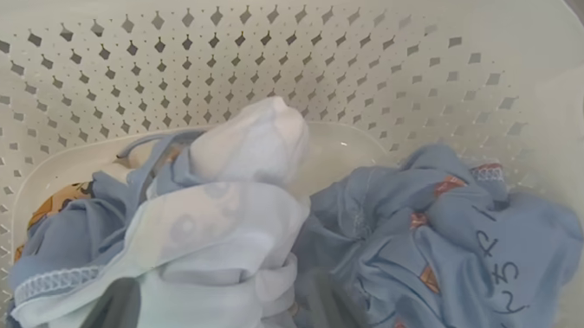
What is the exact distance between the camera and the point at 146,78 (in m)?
0.184

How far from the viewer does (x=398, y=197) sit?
193 millimetres

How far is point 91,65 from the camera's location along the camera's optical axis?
0.551 ft

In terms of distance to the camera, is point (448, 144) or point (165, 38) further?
point (448, 144)

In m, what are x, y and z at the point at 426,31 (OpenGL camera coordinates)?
(0.054, 0.053, -0.188)

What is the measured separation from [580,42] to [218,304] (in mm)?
155

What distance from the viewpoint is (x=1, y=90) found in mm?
156

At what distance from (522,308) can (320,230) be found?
0.291ft

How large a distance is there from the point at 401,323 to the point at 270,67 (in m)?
0.122

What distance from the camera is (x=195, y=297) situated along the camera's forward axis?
12.3 cm

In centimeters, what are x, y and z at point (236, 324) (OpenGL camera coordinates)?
(-1.7, -5.0, -12.7)

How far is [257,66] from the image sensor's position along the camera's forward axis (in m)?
0.197

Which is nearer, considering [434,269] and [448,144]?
[434,269]

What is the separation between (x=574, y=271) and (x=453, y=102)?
0.279 ft

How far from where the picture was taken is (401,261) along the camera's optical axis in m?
0.169

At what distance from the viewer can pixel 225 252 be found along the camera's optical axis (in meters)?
0.130

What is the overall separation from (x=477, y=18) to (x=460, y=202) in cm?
7.1

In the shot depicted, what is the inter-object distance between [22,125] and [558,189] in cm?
22.2

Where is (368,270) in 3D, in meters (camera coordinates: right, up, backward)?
(0.031, -0.043, -0.175)

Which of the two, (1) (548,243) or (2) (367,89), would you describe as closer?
(1) (548,243)

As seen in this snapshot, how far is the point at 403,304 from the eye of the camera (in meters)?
0.166
